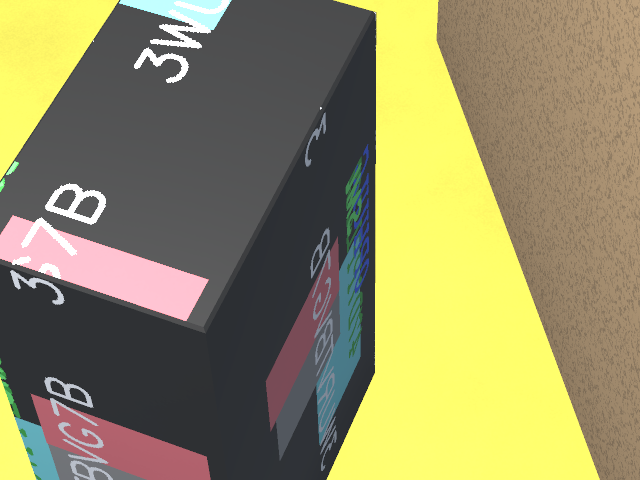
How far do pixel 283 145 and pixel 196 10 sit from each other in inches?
1.80

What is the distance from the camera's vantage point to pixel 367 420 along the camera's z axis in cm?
49.9

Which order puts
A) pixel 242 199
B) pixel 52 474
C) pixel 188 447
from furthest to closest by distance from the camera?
pixel 52 474 → pixel 188 447 → pixel 242 199

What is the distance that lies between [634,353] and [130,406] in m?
0.137

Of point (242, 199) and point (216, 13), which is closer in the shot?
point (242, 199)

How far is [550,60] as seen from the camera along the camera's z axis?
1.469 feet

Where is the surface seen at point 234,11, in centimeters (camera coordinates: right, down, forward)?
(-2.0, -5.3, 37.9)

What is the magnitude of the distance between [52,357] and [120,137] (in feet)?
0.169

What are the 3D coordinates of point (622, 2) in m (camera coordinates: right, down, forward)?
(0.070, -0.055, 0.378)

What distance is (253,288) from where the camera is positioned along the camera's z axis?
35.1 cm

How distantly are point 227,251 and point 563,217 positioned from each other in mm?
156

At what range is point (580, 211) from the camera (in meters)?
0.448

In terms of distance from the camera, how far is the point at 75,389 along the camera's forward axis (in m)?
0.372

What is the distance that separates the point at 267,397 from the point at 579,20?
124mm

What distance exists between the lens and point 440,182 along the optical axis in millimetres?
552

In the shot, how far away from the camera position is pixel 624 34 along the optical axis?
38.1 centimetres

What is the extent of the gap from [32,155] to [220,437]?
7.4 cm

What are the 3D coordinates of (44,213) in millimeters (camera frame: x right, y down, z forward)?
(-58, -6, 345)

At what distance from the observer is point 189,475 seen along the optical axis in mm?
384

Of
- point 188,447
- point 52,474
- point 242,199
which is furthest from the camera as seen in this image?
point 52,474

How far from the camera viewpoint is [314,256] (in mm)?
392

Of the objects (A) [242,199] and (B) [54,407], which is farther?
(B) [54,407]
